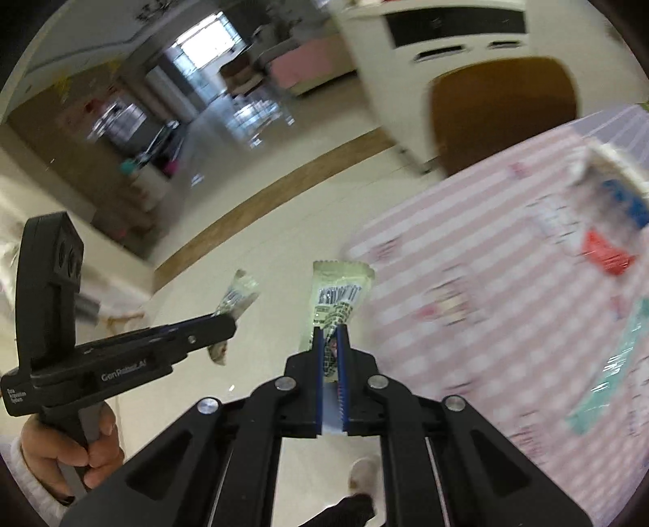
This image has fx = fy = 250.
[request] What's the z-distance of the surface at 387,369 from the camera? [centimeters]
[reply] ~18.2 centimeters
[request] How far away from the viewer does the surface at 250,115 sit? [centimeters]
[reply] ~254.6 centimeters
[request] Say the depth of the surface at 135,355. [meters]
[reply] ~0.081 meters
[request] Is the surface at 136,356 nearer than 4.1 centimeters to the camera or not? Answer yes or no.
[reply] no
